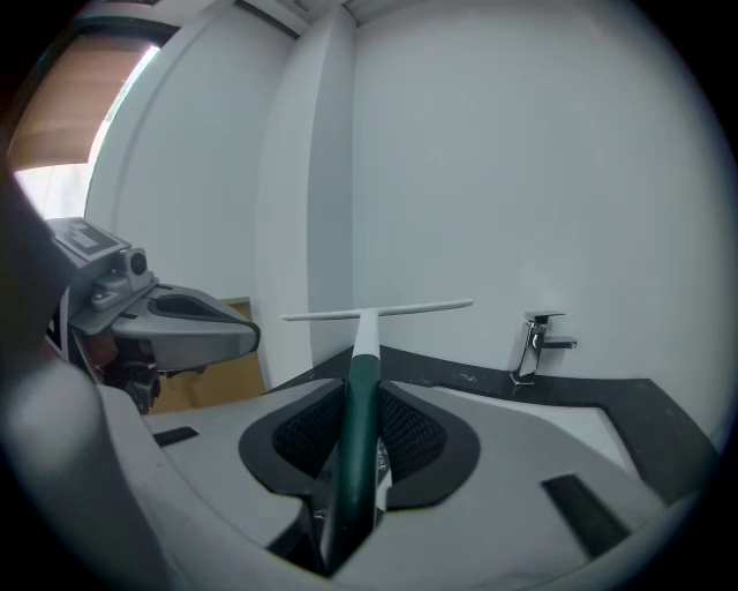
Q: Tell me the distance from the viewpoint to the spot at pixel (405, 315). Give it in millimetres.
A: 531 mm
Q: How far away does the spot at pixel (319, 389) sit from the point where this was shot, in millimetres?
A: 87 mm
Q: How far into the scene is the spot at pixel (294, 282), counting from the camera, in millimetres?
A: 484 mm
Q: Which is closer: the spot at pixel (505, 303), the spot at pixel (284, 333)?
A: the spot at pixel (505, 303)
